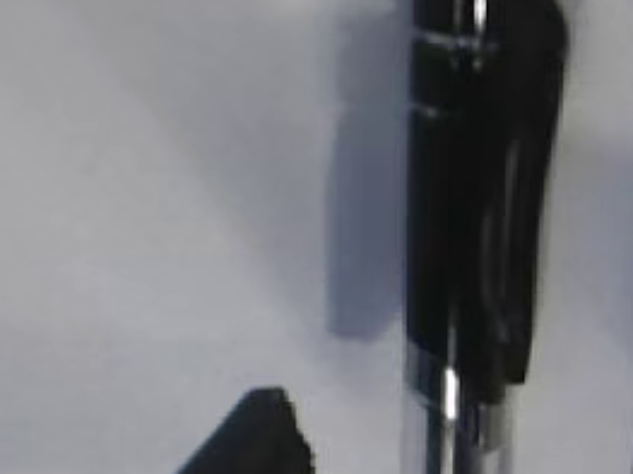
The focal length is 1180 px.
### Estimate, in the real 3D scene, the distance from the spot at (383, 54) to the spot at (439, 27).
~0.012 m

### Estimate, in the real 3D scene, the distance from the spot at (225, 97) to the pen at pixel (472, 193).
~0.030 m

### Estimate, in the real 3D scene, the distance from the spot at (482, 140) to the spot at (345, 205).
~0.021 m

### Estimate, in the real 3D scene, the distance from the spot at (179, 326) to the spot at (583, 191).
~0.050 m

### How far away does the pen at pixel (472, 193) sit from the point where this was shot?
~0.121 m

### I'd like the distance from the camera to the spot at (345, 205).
~0.133 m

